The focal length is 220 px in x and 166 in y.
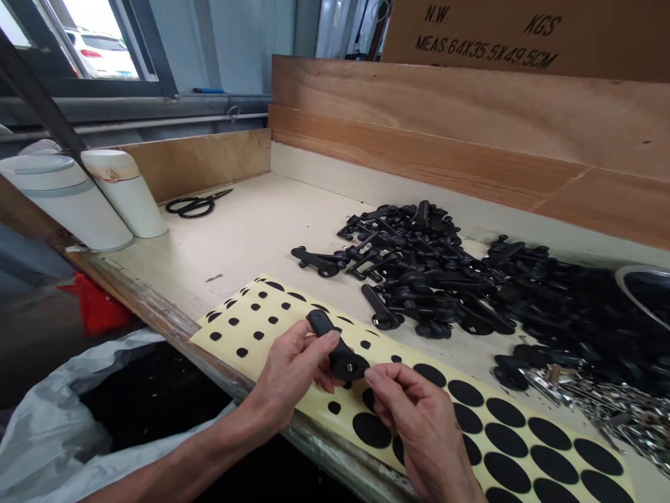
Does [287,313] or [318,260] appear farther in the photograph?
[318,260]

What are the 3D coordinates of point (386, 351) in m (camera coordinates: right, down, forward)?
(0.066, 0.175, 0.302)

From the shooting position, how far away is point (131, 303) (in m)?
0.271

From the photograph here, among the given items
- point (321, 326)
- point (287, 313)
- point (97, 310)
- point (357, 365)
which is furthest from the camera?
point (97, 310)

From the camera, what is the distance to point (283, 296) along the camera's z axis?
0.330m

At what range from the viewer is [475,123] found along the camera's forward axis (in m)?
0.435

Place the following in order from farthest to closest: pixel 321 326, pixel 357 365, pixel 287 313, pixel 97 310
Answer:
pixel 97 310, pixel 287 313, pixel 321 326, pixel 357 365

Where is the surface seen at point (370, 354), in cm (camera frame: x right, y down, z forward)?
(4.3, 17.5, 29.0)

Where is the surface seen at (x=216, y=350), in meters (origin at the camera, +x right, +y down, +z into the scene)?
(-0.144, 0.159, 0.246)

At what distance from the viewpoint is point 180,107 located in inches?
18.41

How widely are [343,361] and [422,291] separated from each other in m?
0.172

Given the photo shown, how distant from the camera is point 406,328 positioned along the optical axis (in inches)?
13.65

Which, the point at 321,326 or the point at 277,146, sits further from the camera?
the point at 277,146

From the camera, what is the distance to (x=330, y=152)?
0.599m

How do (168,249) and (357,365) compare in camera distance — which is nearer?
(357,365)

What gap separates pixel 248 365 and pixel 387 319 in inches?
7.76

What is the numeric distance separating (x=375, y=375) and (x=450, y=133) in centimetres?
55.3

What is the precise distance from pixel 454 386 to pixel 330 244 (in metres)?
0.340

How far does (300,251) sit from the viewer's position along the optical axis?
1.281 ft

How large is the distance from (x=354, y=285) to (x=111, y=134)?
0.671m

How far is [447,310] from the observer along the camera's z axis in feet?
1.073

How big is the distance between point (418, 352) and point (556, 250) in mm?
467

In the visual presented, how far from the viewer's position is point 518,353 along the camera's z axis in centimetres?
35.0
